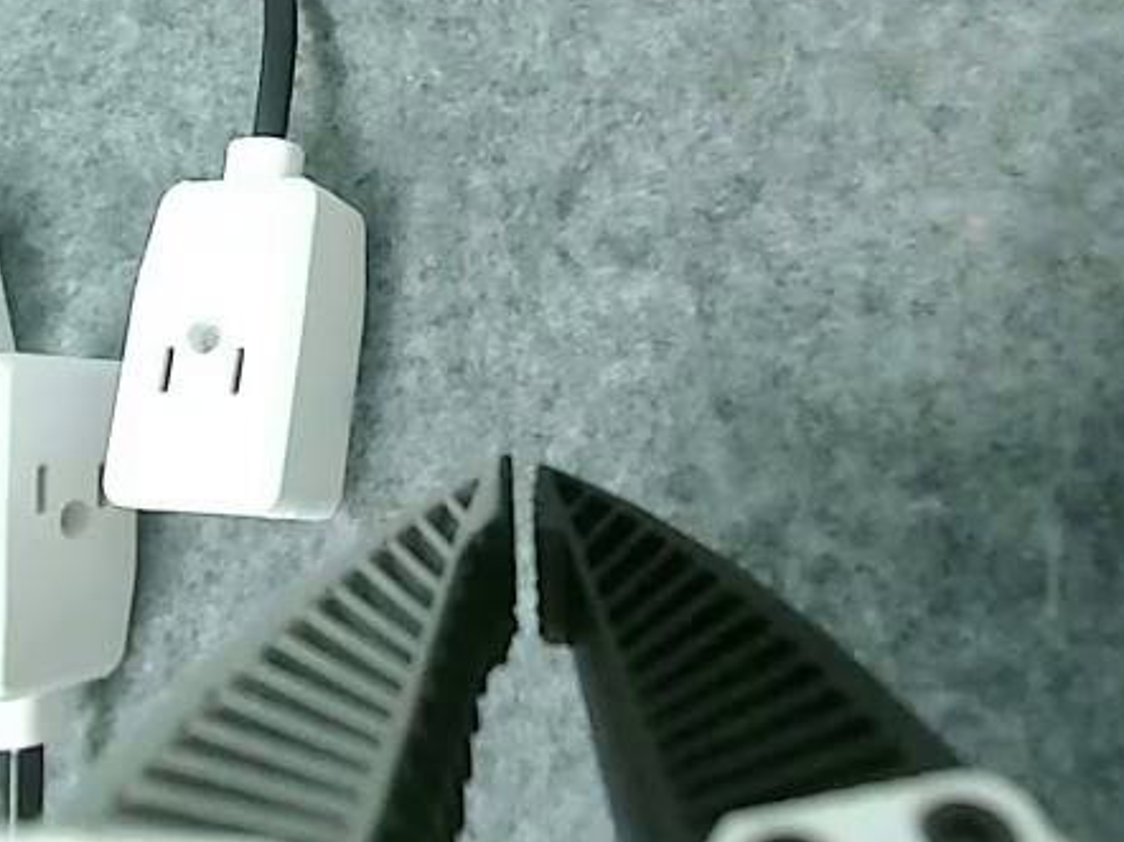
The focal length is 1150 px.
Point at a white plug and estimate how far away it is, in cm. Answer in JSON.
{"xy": [232, 421], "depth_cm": 16.2}
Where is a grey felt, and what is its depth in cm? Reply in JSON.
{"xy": [876, 110], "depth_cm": 16.2}
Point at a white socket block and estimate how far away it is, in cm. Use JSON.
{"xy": [11, 550], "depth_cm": 16.2}
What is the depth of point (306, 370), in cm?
16.5
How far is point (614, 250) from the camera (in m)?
0.170
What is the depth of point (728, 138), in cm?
16.8
